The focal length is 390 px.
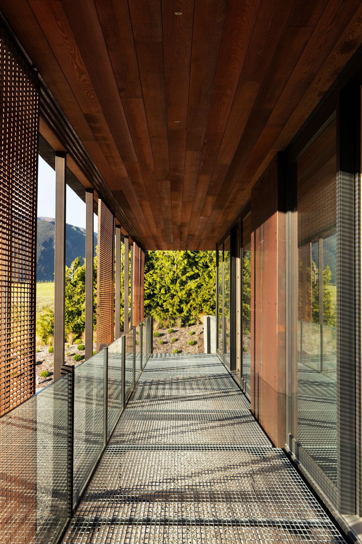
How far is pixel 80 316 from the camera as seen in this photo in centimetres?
1781

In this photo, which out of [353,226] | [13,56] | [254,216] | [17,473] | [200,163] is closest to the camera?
[17,473]

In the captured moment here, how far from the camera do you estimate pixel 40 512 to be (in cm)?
205

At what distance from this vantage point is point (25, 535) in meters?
1.83

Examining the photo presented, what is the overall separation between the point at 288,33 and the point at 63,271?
8.47ft

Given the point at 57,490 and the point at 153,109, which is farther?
the point at 153,109

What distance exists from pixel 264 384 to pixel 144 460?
1.61 m

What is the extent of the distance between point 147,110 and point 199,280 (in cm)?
1807

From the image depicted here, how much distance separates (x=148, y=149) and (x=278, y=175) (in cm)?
132

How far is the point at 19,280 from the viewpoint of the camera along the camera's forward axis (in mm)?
2268

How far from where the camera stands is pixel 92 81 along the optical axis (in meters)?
2.54

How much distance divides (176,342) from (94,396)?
1736 cm

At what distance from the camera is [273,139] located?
3.61 metres

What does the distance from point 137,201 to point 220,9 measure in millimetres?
3818

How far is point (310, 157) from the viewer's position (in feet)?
10.8

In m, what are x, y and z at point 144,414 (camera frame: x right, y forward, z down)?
(-0.47, 5.00, 1.80)

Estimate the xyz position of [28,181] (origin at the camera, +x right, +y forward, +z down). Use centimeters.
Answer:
(-93, 239, -55)

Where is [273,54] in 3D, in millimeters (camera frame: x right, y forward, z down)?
(537, 2273, -1255)

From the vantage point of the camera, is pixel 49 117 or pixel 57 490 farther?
pixel 49 117

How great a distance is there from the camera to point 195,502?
9.32 feet

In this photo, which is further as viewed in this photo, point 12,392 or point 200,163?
point 200,163

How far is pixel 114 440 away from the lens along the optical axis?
4.08 meters

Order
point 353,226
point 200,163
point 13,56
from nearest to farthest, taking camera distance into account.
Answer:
point 13,56 < point 353,226 < point 200,163
